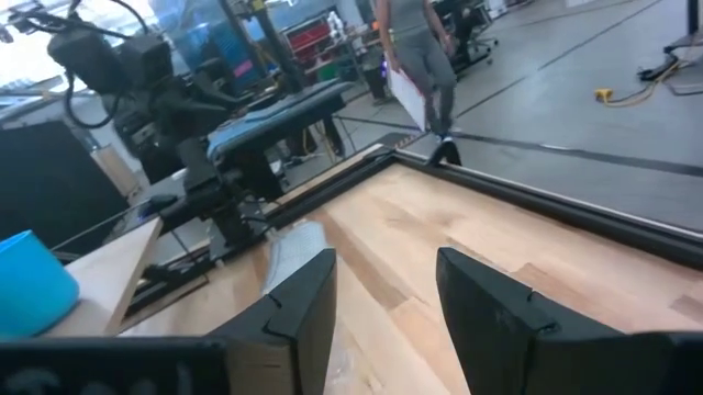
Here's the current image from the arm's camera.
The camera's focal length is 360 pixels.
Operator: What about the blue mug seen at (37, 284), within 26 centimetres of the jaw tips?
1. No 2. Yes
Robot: 1. No
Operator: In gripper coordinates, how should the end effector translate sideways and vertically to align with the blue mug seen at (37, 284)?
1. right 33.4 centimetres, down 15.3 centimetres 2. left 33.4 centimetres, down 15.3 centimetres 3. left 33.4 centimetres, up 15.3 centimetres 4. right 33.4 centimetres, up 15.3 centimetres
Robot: 2. left 33.4 centimetres, down 15.3 centimetres
